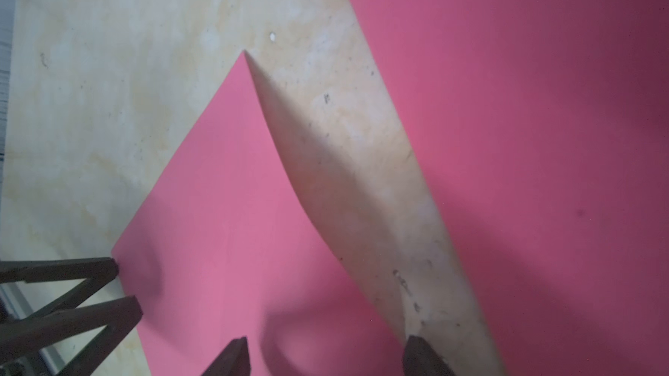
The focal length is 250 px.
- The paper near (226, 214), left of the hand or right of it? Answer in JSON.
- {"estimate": "left"}
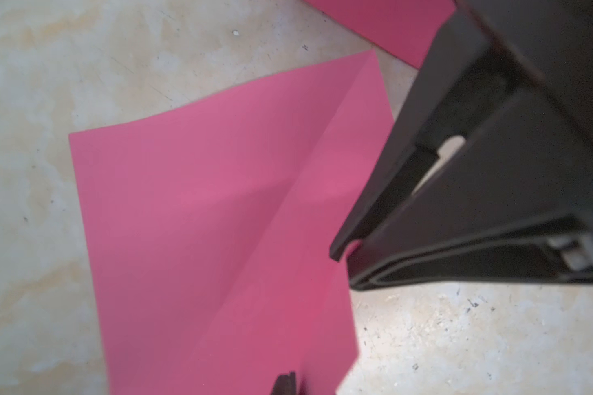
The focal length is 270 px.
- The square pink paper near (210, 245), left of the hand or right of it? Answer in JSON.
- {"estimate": "left"}
